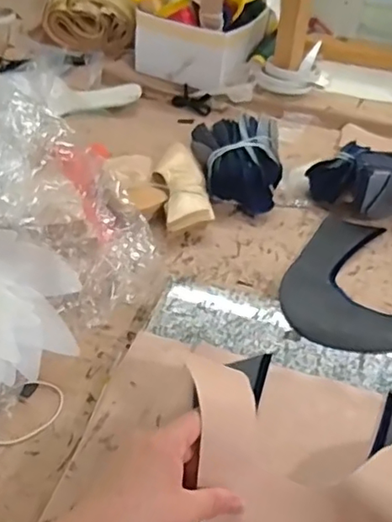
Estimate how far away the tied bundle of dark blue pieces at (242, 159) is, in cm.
72.7
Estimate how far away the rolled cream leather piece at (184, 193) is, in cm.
71.1
